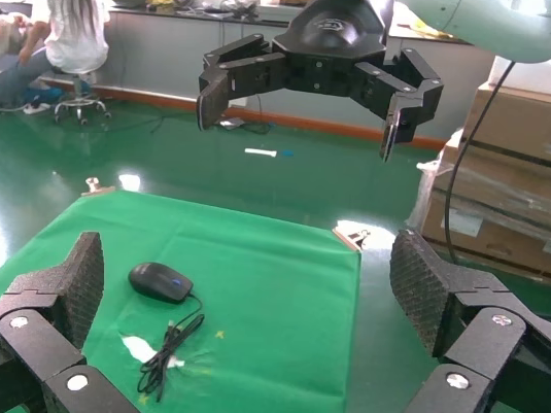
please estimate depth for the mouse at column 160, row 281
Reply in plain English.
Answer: The depth is 665 mm.
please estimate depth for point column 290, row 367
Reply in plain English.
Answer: The depth is 602 mm.
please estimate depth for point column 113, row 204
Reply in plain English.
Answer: The depth is 875 mm.
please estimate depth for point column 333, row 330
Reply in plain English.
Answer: The depth is 668 mm.
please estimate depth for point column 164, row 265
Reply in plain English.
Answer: The depth is 692 mm.
